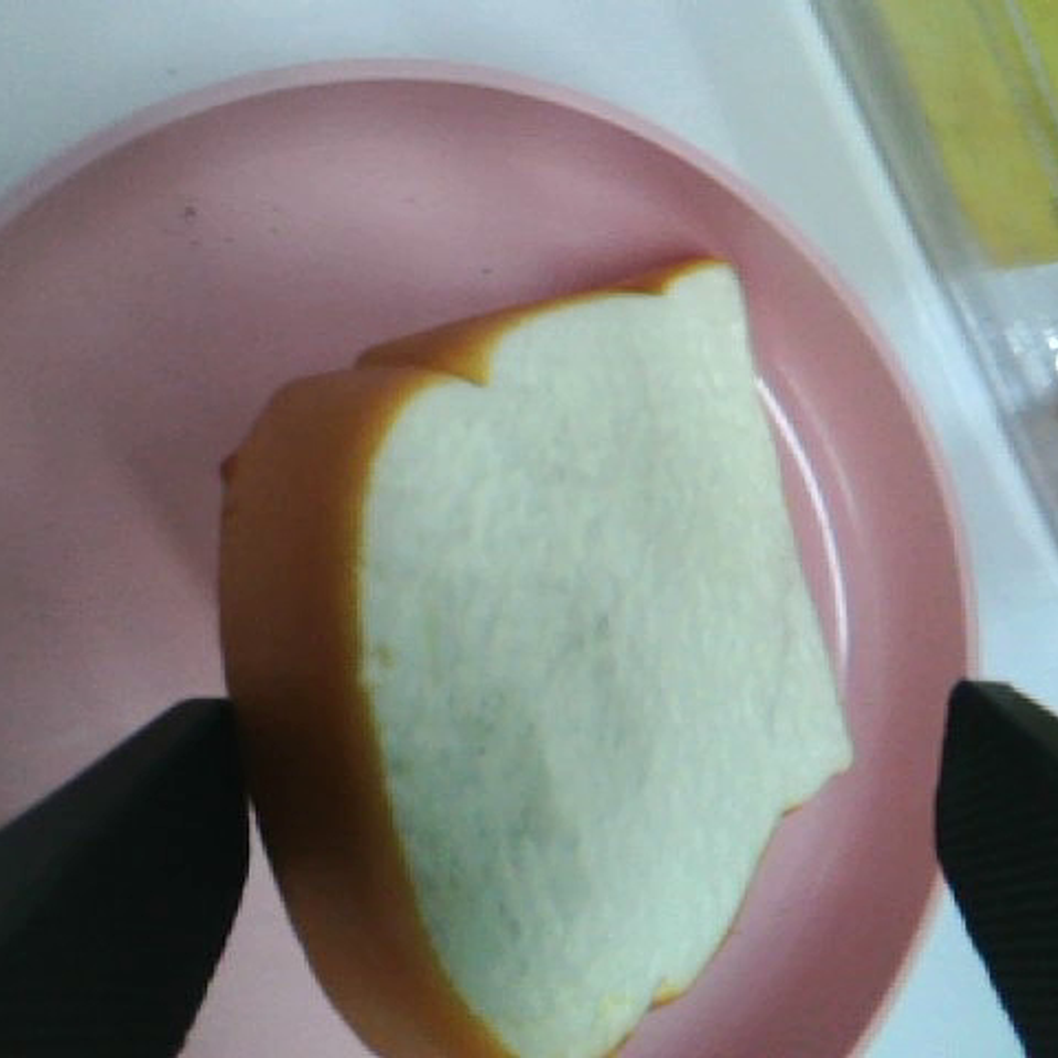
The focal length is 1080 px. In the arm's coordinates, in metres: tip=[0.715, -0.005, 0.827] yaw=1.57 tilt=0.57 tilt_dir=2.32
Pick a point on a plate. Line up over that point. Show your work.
Plate: pixel (265, 225)
Going straight down, the gripper lands at: (370, 654)
Error right in the image ~ -0.021 m
Error up in the image ~ 0.075 m
Image right, in the arm's axes = (cos(yaw), sin(yaw)) = (cos(1.57), sin(1.57)) = (0.001, 1.000)
Image up, in the arm's axes = (-sin(yaw), cos(yaw)) = (-1.000, 0.001)
Move = error right * image right + error up * image up = -0.021 * (0.001, 1.000) + 0.075 * (-1.000, 0.001) = (-0.075, -0.021) m
New position = tip + move = (0.715, -0.005) + (-0.075, -0.021) = (0.640, -0.026) m
Length of the move = sqrt((-0.075)**2 + (-0.021)**2) = 0.078 m
Lined up to begin with (within 0.02 m)? 0.078 >= 0.02, so no
